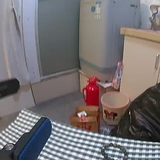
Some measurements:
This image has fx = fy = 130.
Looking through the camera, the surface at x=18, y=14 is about 99 cm away.
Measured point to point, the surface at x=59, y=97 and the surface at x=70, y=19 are 89 cm apart.
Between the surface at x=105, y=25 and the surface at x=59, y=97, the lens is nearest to the surface at x=105, y=25.
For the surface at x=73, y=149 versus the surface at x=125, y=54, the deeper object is the surface at x=125, y=54.
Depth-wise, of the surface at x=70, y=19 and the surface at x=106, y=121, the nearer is the surface at x=106, y=121.
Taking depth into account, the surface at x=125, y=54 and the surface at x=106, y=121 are 59 cm apart.
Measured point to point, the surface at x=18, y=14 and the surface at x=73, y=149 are 112 cm apart.
